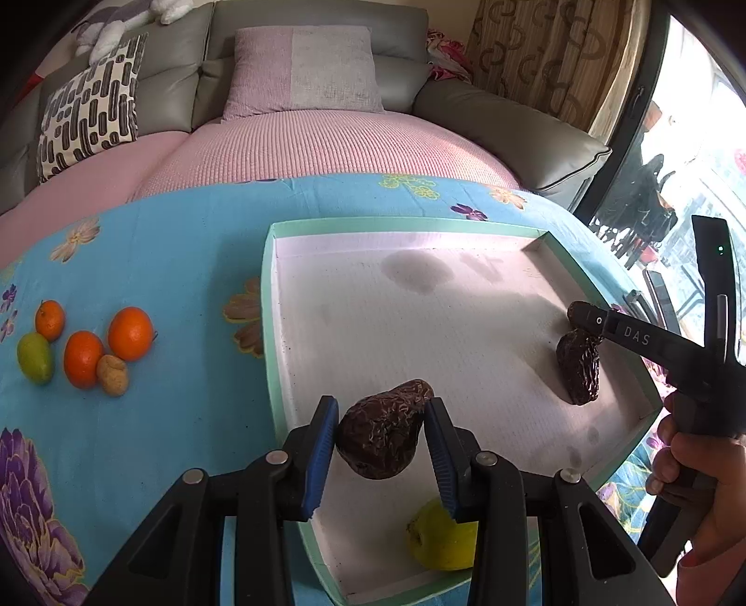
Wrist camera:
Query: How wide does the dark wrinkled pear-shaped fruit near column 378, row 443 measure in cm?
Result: 3.2 centimetres.
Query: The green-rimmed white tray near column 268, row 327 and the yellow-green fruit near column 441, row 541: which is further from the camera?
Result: The green-rimmed white tray.
